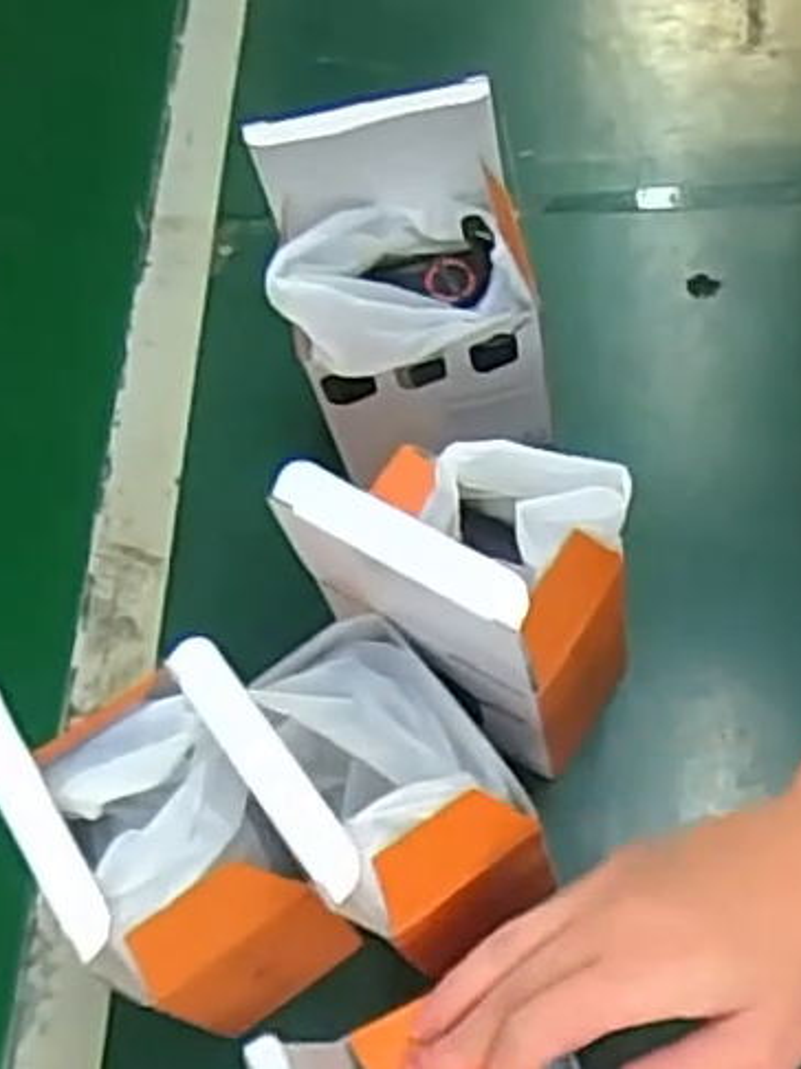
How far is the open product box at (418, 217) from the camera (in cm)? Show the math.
Edges: (355, 102), (436, 451)
True span ≈ 15.3 cm
Span in pixels = √((436 − 355)² + (451 − 102)²) = 358 px
Focal length ≈ 1290 px
Depth = focal length × true span ÷ span in pixels = 1290 × 15.3 ÷ 358 = 55.1 cm
